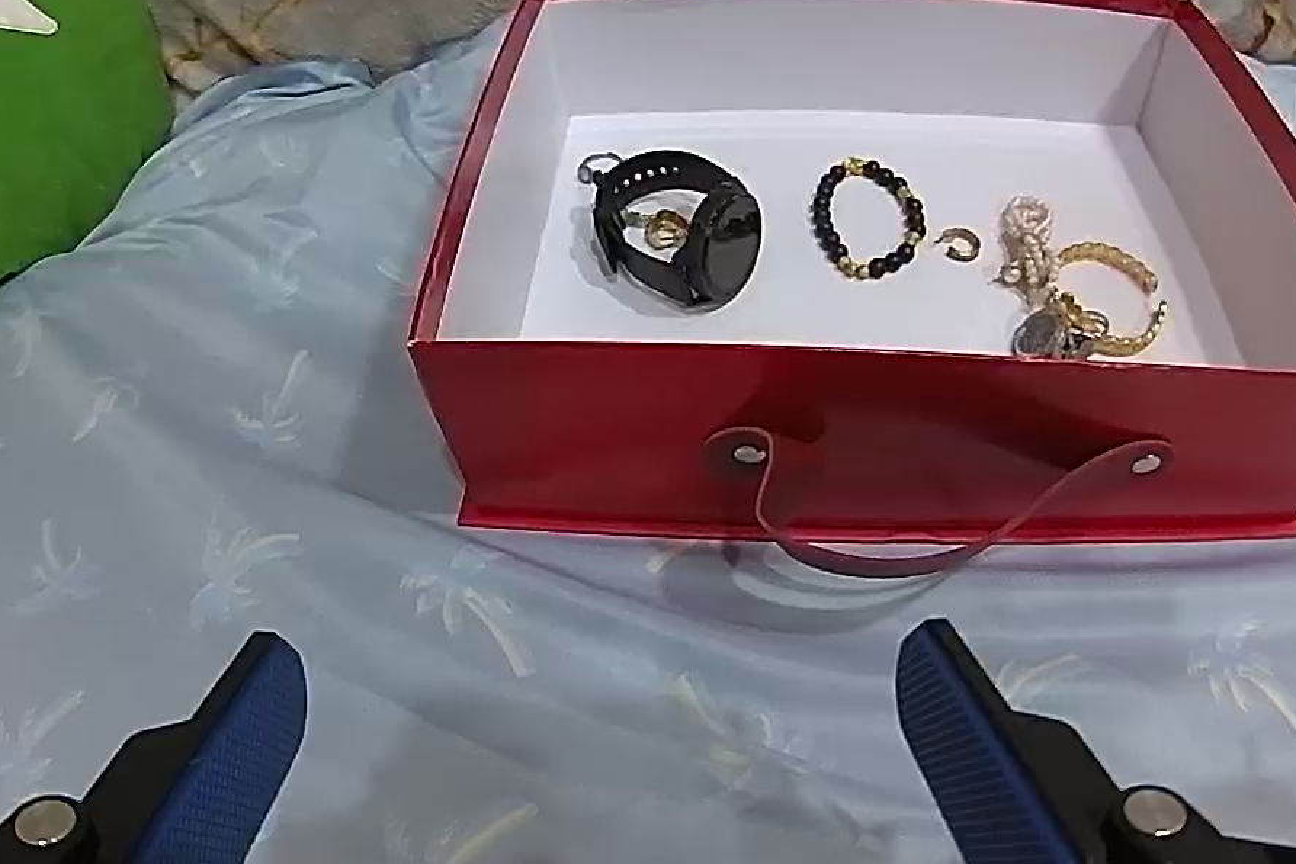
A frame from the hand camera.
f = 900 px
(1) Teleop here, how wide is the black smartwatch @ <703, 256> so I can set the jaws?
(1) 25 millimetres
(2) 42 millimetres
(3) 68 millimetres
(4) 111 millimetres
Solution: 3
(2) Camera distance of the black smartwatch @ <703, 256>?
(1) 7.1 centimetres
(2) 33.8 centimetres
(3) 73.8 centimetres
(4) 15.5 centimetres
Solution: 2
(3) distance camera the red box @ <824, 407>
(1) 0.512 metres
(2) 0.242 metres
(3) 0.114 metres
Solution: 2
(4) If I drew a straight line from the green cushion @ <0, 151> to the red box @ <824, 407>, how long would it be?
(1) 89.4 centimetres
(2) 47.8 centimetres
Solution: 2
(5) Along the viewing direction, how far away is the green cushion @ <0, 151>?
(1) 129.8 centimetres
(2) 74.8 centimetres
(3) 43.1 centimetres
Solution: 3
